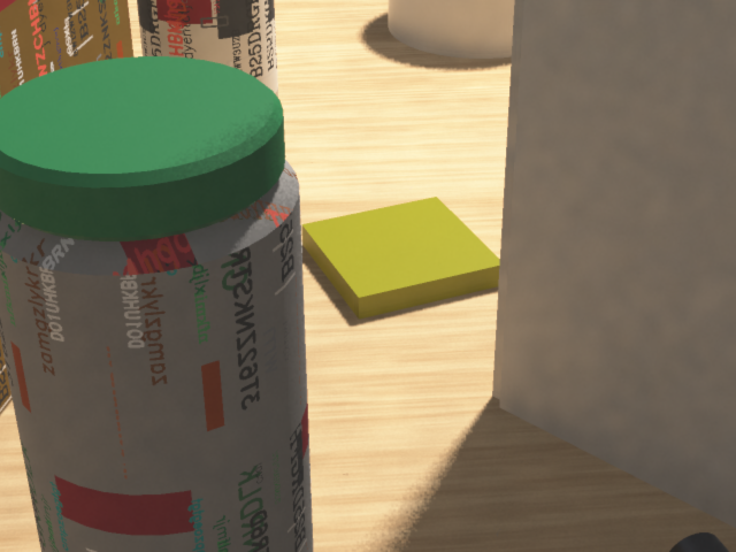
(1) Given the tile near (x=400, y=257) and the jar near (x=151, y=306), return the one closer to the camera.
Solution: the jar
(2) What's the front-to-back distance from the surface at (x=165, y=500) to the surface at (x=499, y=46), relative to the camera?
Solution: 41.1 centimeters
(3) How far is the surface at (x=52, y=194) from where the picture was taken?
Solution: 24.2 centimeters
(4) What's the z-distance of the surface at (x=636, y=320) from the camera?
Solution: 36.8 centimeters
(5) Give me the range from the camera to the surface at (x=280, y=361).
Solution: 27.9 centimeters
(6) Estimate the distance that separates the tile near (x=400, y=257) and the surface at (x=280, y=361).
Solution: 21.6 centimeters
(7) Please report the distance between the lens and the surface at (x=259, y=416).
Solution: 27.9 centimeters
